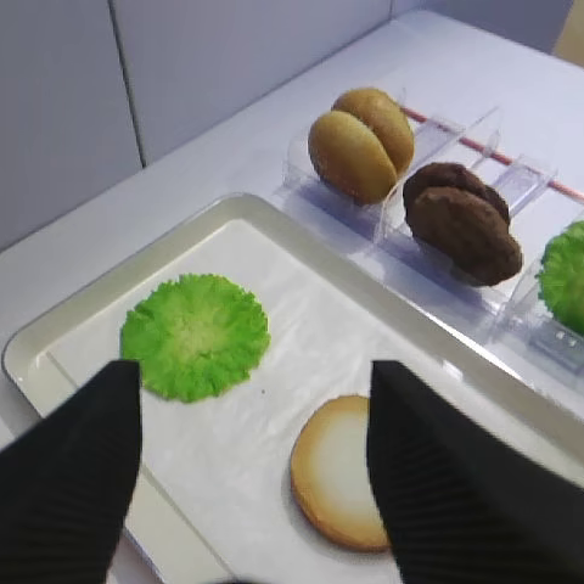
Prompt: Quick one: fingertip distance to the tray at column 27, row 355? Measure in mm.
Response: 383 millimetres

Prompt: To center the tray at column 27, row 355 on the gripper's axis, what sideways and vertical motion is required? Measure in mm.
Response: left by 171 millimetres, down by 163 millimetres

